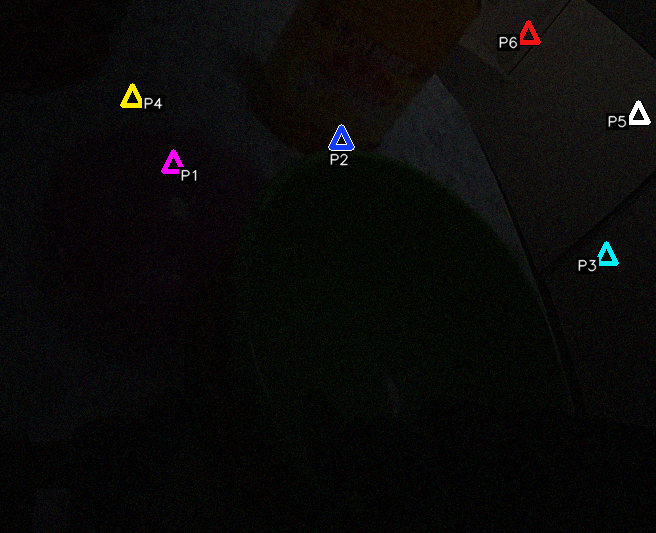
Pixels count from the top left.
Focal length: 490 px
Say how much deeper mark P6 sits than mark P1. 1488 mm.
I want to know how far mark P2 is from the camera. 528 mm.
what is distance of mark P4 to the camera 434 mm.
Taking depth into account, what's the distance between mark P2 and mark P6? 1816 mm.
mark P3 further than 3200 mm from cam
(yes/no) No.
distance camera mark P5 1326 mm.
